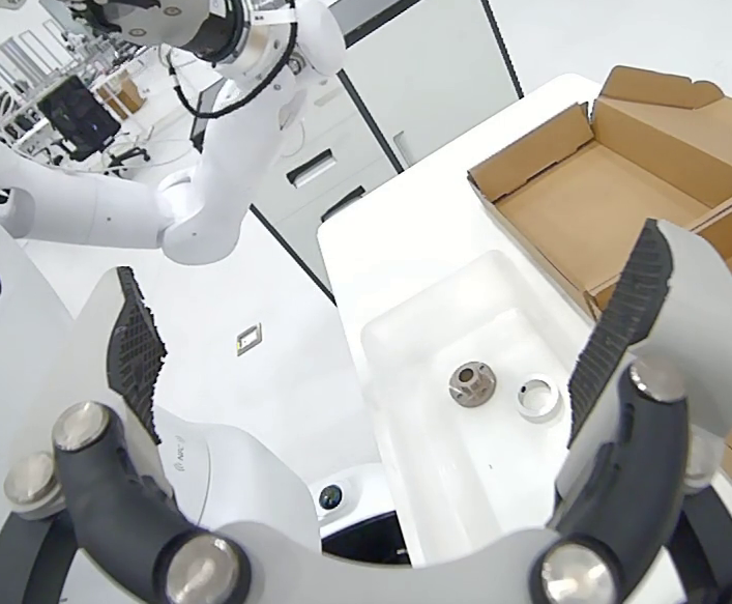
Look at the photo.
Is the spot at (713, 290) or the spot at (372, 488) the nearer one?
The spot at (713, 290).
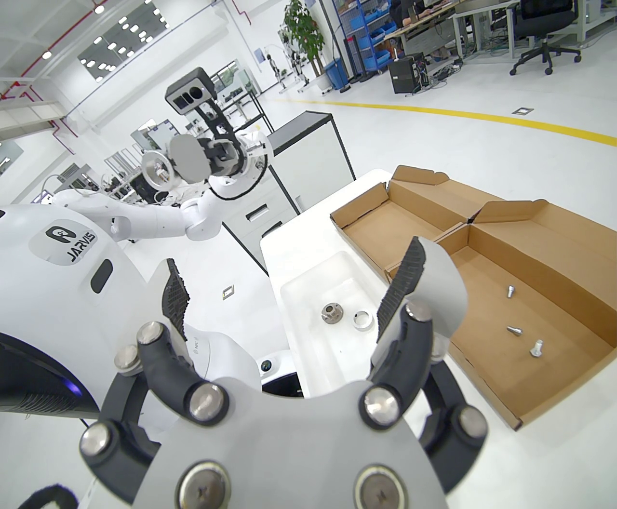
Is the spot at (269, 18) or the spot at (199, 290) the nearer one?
The spot at (199, 290).
